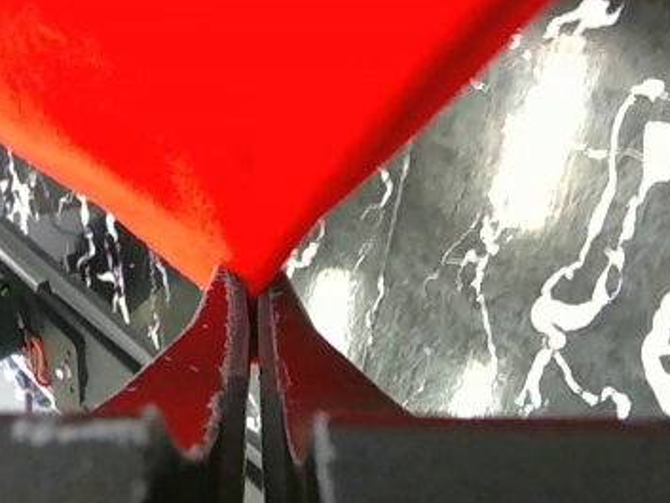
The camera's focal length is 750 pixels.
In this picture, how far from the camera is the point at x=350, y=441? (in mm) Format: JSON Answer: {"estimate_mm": 35}
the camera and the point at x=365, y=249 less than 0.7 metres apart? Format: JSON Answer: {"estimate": true}
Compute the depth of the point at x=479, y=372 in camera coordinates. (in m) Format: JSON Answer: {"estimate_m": 0.322}
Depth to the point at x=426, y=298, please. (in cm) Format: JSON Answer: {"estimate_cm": 32.6}
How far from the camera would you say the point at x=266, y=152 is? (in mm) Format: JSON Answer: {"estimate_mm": 143}
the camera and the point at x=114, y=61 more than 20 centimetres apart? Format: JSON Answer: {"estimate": false}
